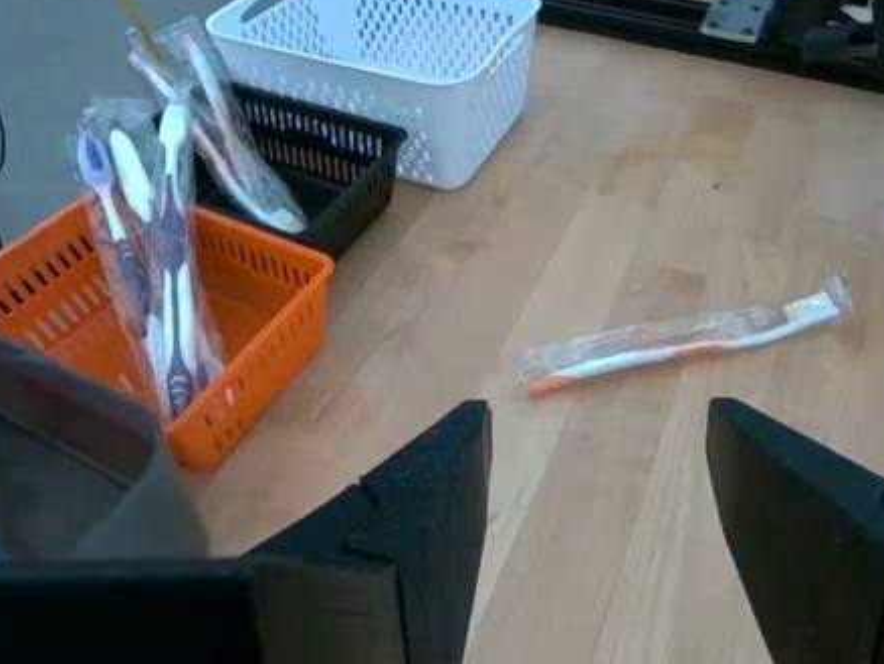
To center on the orange bin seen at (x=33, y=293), the arm must translate left.
Looking down the gripper's axis, the fingertips are behind the orange bin by 21.6 centimetres.
